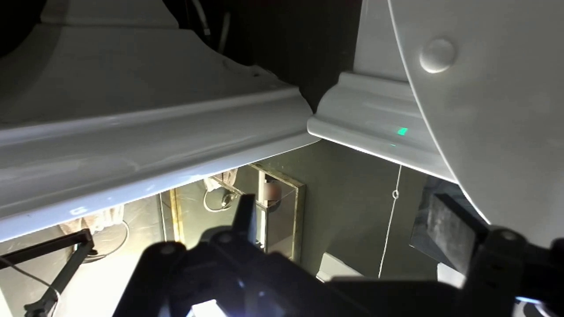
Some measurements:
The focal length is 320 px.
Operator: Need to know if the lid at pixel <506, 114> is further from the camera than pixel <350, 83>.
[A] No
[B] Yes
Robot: A
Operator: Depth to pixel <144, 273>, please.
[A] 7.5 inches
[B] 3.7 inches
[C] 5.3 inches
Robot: B
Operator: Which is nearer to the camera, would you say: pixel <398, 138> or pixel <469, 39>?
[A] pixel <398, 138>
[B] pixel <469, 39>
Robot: B
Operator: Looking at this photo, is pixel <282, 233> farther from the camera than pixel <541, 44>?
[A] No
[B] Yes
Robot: B
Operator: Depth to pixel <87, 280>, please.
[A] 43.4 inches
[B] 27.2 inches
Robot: A
